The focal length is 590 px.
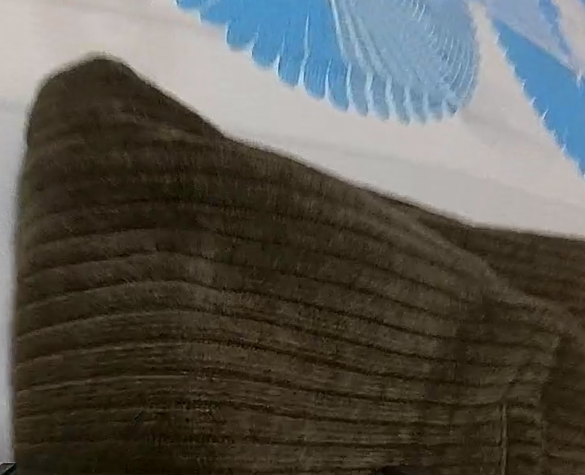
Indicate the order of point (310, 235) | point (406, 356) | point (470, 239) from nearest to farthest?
point (310, 235) < point (406, 356) < point (470, 239)

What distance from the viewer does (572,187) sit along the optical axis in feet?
1.358

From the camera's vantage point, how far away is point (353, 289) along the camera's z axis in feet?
0.511

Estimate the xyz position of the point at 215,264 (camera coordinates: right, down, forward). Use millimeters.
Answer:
(-17, 6, 129)

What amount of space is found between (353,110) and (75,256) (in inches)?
7.89

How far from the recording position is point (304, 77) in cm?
28.4

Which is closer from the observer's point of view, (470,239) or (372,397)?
(372,397)

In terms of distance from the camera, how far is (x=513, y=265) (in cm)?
24.8

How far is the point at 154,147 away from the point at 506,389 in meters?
0.147

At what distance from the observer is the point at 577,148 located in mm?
448

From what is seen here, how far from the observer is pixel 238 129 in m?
0.247

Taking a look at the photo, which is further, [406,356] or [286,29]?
[286,29]

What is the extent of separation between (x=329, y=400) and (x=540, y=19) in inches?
20.08

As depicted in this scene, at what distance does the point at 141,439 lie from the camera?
0.111 m

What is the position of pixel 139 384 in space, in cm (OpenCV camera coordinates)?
(-3.1, 3.0, 11.4)

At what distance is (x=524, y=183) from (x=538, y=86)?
0.411 ft

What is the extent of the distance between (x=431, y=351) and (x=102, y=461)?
105mm

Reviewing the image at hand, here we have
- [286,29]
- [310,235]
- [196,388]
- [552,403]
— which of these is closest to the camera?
[196,388]

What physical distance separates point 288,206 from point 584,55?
556mm

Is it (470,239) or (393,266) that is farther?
(470,239)

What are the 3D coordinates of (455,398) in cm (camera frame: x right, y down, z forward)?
(5.3, 5.0, 18.1)

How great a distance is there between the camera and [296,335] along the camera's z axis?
14.0cm

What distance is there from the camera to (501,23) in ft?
1.490
